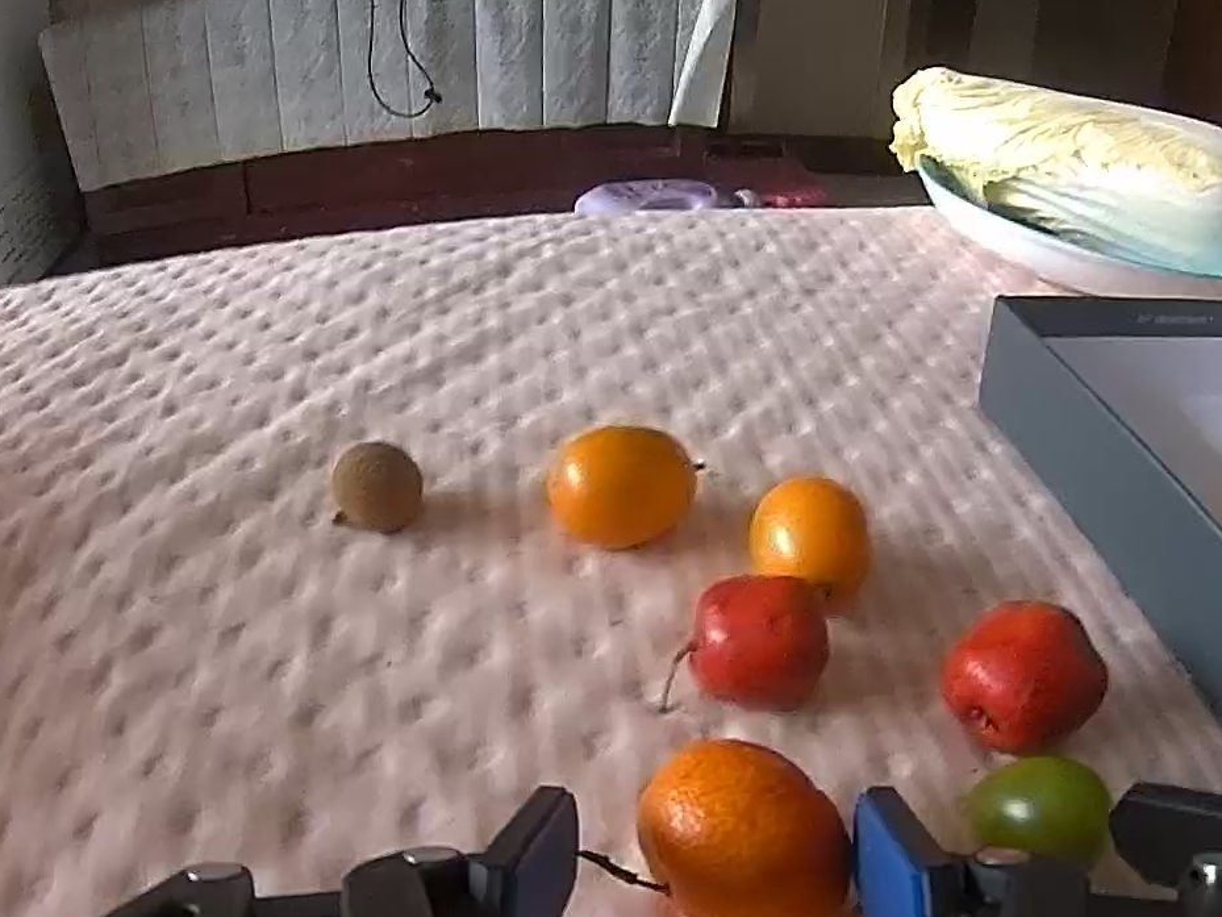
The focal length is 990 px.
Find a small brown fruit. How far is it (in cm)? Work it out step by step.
Location: (379, 488)
Opposite edges: (376, 441), (376, 533)
Apparent size = 533 − 441 = 92 px
Actual size ≈ 2.5 cm
Distance from the camera = focal length × actual size / apparent size = 990 × 2.5 / 92 = 26.9 cm
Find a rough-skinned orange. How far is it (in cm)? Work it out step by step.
Location: (743, 843)
Opposite edges: (682, 912), (815, 786)
Apparent size = √((815 − 682)² + (912 − 786)²) = 183 px
Actual size ≈ 2.9 cm
Distance from the camera = focal length × actual size / apparent size = 990 × 2.9 / 183 = 15.7 cm
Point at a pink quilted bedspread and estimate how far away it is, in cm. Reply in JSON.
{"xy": [129, 495], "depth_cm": 26.7}
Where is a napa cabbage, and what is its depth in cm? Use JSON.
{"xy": [1083, 166], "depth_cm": 42.5}
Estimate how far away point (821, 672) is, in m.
0.21
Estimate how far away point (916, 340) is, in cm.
37.2
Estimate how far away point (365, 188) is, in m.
1.53
